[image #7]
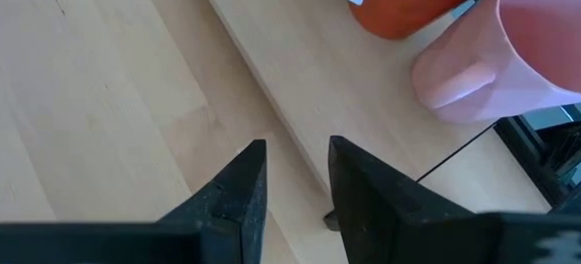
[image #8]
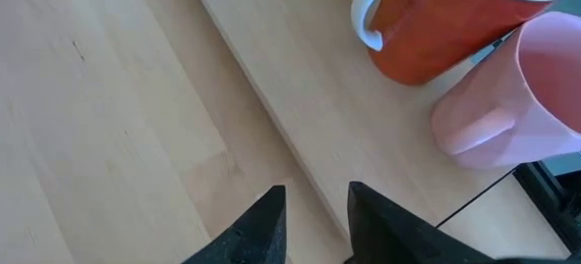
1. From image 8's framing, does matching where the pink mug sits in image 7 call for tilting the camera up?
no
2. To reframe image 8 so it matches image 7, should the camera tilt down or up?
down
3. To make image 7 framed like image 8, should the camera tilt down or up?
up
